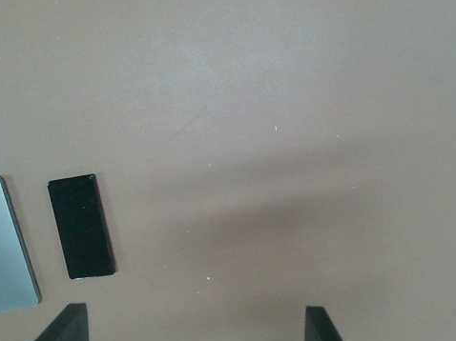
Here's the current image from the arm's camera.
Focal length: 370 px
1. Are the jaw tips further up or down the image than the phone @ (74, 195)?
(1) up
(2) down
2
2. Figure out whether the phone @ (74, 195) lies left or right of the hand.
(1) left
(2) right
1
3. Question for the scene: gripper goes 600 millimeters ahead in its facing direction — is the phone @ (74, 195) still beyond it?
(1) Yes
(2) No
2
